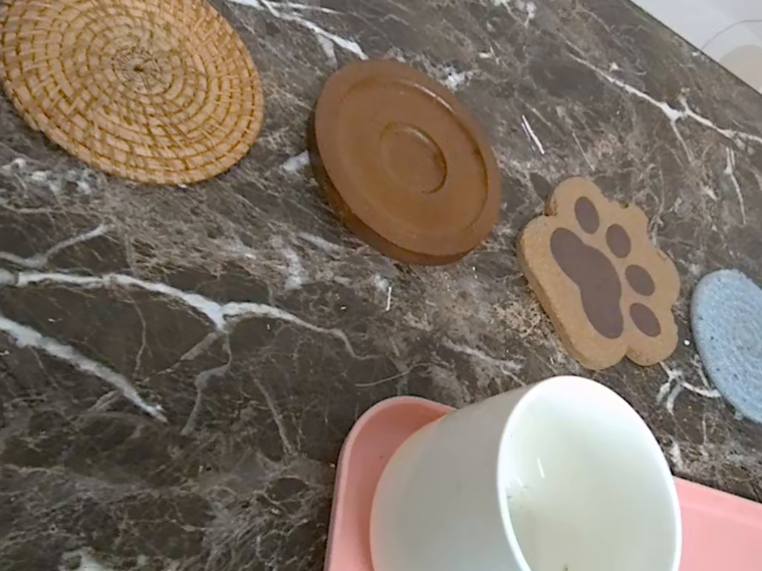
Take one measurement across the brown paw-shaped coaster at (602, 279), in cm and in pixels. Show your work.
Physical size ≈ 11.2 cm
Edge pixels: (554, 190), (651, 364)
Size in the image = √((651 − 554)² + (364 − 190)²) = 199 px
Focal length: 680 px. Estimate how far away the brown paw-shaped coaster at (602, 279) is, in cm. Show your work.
Depth = focal length × physical size / size in the image = 680 × 11.2 / 199 = 38.3 cm
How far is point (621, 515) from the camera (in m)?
0.27
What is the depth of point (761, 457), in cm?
43.3
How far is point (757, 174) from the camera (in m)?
0.56
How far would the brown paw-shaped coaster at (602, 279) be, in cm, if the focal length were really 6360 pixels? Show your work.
Depth = focal length × physical size / size in the image = 6360 × 11.2 / 199 = 357.9 cm
